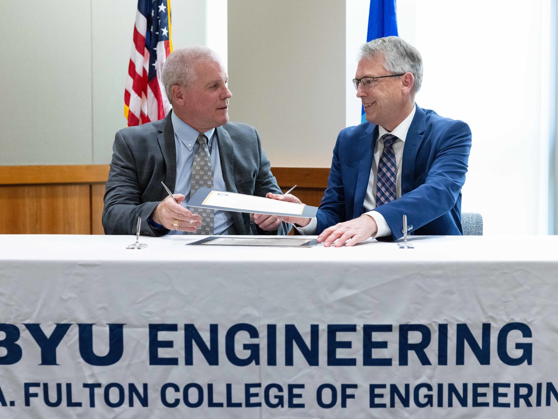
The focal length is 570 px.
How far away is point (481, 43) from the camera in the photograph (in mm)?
3531

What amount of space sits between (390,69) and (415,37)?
186 centimetres

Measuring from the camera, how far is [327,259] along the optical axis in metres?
1.26

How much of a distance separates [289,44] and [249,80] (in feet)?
1.22

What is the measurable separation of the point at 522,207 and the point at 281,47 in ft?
6.03

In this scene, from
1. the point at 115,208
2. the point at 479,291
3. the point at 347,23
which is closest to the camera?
the point at 479,291

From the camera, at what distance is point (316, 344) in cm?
126

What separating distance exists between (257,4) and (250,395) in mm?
2953

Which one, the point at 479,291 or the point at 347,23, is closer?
the point at 479,291

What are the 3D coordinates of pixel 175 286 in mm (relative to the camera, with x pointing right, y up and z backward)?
(-232, -173, -1275)

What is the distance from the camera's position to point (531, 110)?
3473 millimetres

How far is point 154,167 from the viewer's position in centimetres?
207

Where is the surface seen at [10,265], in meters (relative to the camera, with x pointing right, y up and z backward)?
(-0.61, -0.13, -1.29)

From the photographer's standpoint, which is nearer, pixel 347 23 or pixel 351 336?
pixel 351 336

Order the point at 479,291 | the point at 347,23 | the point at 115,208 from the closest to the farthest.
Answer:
the point at 479,291 → the point at 115,208 → the point at 347,23

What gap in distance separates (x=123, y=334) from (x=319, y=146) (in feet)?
7.83

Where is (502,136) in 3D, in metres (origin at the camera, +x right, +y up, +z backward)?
(1.40, 0.46, -3.54)

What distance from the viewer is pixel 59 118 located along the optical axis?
3769mm

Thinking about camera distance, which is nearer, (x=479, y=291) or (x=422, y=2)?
(x=479, y=291)

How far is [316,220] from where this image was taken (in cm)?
202

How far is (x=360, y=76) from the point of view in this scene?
2.01 m

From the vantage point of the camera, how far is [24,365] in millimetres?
1279

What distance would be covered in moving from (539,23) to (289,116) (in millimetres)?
1618
